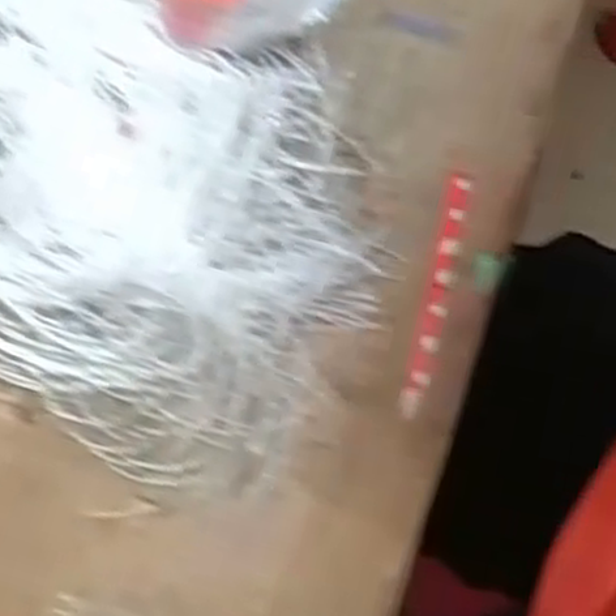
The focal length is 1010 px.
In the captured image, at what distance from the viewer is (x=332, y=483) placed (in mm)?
332

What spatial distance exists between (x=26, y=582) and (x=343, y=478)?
105mm

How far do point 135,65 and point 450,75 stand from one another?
0.123 metres

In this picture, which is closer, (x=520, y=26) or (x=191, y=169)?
(x=191, y=169)

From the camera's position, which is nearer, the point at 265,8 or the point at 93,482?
the point at 93,482

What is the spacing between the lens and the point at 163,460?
0.332 m

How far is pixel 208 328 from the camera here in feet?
1.126

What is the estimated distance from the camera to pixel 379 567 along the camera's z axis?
12.74 inches

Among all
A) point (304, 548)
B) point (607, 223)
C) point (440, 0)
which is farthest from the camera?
point (607, 223)

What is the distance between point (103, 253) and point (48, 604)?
0.116m

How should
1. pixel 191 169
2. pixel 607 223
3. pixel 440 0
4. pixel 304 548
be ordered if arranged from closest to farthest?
pixel 304 548
pixel 191 169
pixel 440 0
pixel 607 223

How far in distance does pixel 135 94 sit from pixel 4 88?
5.3 cm

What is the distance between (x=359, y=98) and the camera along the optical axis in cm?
38.7

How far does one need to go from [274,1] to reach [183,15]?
37 millimetres

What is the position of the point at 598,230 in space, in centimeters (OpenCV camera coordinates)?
(35.2, -9.7, 126.7)

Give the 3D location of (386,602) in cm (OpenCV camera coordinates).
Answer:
(2.3, 8.9, 32.1)

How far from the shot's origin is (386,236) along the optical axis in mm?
363

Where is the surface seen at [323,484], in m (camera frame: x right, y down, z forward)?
(0.004, 0.056, 0.332)

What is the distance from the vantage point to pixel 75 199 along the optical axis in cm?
35.4

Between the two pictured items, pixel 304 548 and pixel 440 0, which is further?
pixel 440 0

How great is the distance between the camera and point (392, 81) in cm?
39.1

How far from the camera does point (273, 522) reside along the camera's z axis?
327 millimetres

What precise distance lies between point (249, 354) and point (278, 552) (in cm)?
6.4
